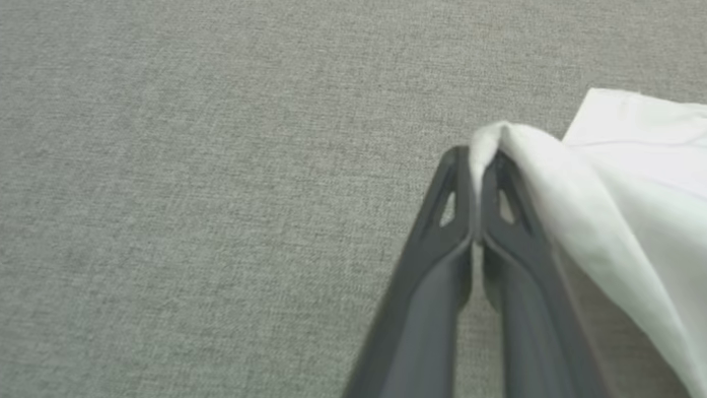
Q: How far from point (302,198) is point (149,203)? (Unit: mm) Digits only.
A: 53
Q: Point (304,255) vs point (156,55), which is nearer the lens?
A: point (304,255)
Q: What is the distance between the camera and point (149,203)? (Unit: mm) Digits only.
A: 191
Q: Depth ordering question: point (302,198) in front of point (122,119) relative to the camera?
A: Yes.
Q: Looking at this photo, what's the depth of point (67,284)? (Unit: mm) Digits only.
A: 178
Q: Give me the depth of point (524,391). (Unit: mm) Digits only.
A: 62
